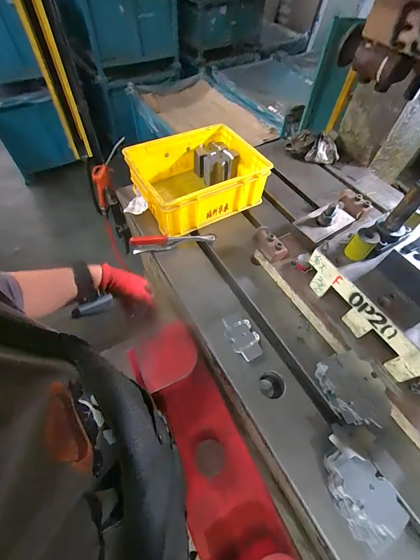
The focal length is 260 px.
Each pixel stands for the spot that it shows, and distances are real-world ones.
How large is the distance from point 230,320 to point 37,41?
123.6 cm

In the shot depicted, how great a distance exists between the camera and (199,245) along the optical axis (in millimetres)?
707

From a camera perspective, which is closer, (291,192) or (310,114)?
(291,192)

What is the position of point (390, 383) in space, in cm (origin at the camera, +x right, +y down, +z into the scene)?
(34.0, 19.5, 49.9)

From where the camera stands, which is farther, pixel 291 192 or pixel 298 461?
pixel 291 192

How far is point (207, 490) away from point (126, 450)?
0.359 meters

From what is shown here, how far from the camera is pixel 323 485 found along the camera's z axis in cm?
43.8

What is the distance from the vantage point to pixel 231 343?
21.97 inches

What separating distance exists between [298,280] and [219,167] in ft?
1.398

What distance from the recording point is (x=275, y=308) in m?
0.614

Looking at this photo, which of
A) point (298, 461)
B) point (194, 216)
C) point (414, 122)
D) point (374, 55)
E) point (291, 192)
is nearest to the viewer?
point (374, 55)

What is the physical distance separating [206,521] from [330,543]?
209 mm

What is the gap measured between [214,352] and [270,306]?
171 millimetres

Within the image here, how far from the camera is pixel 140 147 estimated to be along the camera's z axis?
79.3cm

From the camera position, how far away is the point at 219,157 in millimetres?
790

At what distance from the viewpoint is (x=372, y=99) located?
2.938 feet

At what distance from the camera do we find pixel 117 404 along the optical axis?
28.6 cm

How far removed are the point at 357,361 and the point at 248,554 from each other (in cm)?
38.7

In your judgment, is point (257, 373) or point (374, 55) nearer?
point (374, 55)

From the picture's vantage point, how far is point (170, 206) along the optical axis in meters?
0.640

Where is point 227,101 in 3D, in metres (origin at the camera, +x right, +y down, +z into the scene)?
(0.150, -1.553, 2.283)

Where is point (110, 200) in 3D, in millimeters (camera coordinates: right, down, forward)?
(-346, -276, 913)

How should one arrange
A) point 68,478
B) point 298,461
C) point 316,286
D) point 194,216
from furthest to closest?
point 194,216, point 316,286, point 298,461, point 68,478
